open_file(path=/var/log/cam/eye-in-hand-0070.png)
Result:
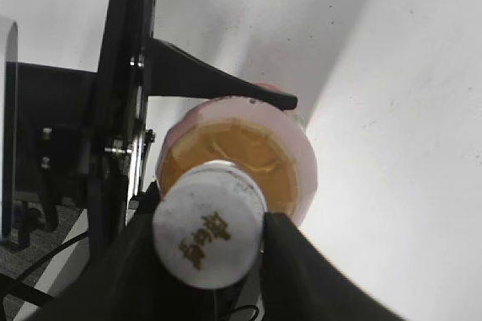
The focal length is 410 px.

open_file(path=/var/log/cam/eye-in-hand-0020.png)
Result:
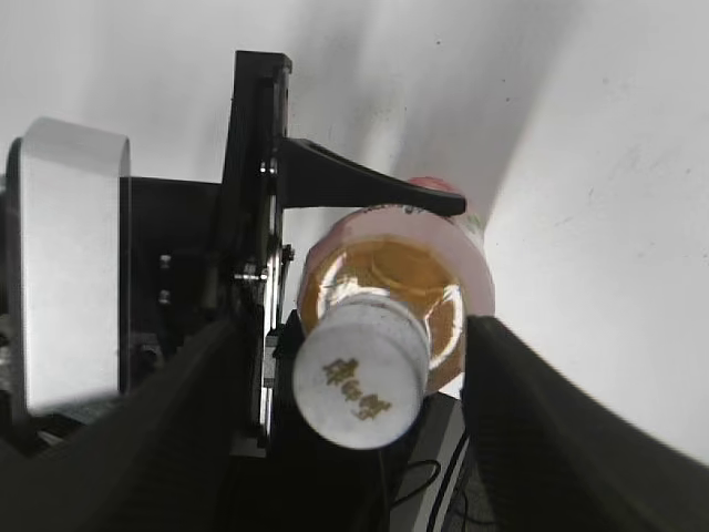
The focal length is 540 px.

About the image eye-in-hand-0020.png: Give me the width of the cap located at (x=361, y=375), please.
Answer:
around 2.7 centimetres
